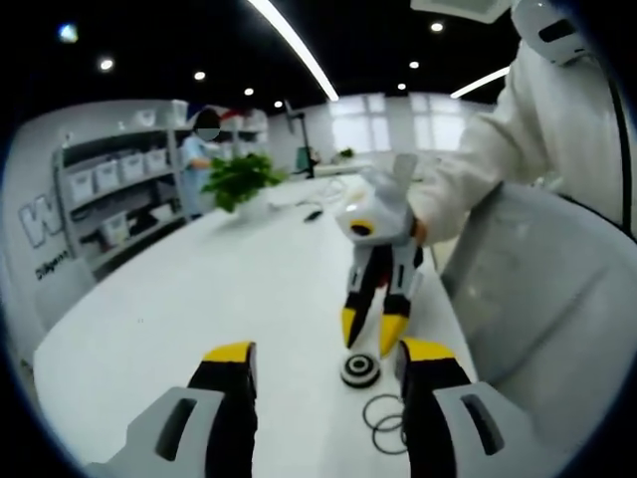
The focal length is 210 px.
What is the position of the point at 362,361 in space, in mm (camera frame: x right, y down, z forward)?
(41, 125, 196)

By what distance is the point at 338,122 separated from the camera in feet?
14.63

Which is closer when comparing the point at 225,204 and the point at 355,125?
the point at 225,204

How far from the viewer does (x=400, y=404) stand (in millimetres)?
154

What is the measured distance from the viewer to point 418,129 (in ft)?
13.40

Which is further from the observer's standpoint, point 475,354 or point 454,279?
point 454,279

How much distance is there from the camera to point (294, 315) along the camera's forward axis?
310 millimetres

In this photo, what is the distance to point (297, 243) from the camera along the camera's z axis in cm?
56.6

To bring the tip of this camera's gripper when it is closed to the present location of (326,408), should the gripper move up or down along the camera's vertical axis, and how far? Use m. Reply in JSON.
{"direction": "down", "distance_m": 0.107}

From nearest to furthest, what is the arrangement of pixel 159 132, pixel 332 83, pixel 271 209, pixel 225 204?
pixel 225 204
pixel 271 209
pixel 159 132
pixel 332 83

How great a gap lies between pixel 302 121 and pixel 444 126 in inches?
153.00

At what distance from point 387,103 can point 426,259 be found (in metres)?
5.15

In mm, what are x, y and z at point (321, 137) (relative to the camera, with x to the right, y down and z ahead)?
(-40, -2545, 4633)

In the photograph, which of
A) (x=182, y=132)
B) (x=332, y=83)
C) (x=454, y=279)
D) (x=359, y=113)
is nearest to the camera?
(x=454, y=279)

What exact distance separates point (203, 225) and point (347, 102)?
4.81m

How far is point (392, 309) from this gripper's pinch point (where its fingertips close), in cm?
11.4

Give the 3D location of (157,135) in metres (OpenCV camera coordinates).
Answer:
(-1.967, -1.281, 1.681)

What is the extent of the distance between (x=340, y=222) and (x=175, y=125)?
2.82 m

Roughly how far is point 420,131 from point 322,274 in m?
5.09

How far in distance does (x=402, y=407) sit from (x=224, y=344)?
0.820 ft

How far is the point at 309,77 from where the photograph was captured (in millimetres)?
3547

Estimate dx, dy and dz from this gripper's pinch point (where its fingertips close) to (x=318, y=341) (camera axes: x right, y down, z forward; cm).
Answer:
(-1.1, 6.8, 14.0)

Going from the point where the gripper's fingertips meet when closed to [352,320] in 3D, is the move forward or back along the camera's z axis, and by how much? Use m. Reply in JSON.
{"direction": "forward", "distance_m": 0.119}

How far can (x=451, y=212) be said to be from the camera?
10.13 inches

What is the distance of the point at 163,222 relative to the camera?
1852 mm

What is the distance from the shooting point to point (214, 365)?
7.5 cm

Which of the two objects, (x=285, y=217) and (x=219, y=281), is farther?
(x=285, y=217)
